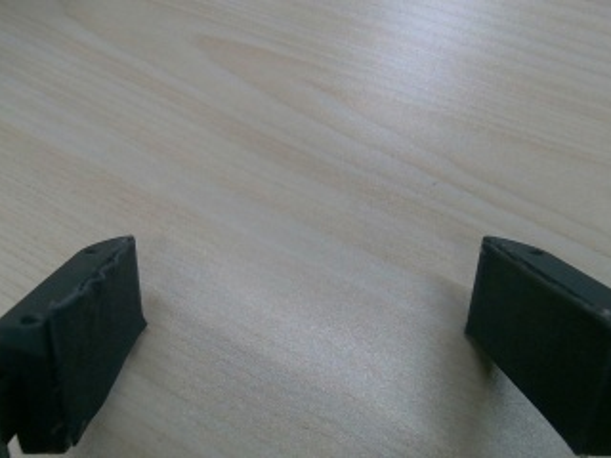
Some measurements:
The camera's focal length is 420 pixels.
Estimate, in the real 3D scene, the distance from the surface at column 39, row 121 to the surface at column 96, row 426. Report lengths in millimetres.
They're about 97 mm apart.

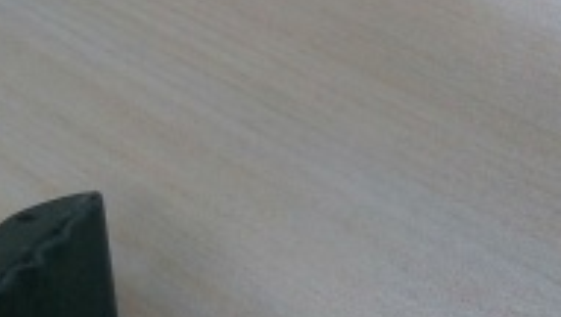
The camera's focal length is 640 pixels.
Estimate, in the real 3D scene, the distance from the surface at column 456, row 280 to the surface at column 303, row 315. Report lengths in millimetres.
They're about 25 mm apart.

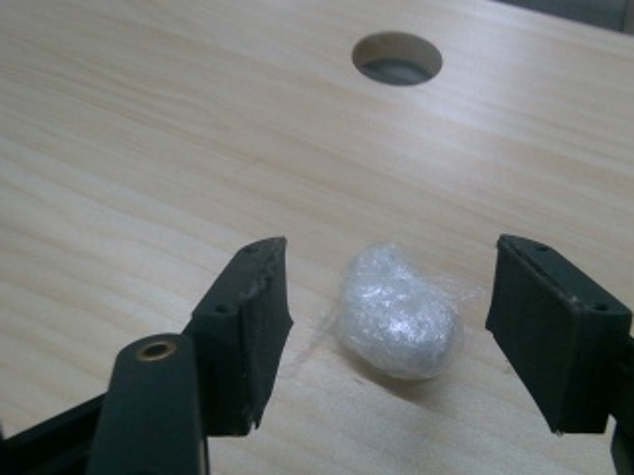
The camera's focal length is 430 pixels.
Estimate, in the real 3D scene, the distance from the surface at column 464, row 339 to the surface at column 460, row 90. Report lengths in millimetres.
They're about 135 mm apart.

